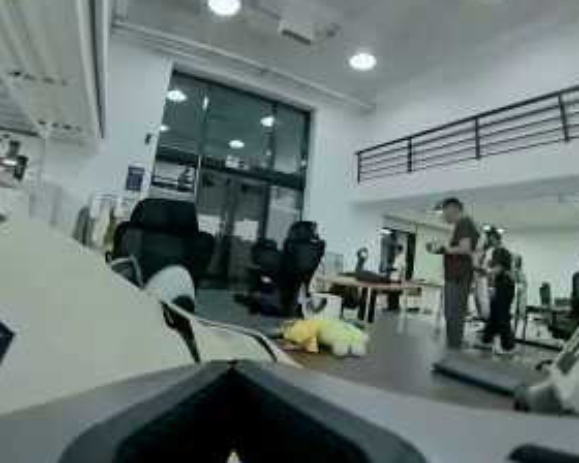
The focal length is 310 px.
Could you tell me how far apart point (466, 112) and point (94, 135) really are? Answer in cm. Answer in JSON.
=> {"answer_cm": 641.0}
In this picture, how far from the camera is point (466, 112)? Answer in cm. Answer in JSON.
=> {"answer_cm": 528.7}
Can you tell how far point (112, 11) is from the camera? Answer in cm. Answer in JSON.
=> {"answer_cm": 419.2}
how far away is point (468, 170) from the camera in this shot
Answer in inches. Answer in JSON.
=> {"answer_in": 203.5}
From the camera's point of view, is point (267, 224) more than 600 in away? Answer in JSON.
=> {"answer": false}
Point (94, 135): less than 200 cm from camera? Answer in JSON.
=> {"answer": false}
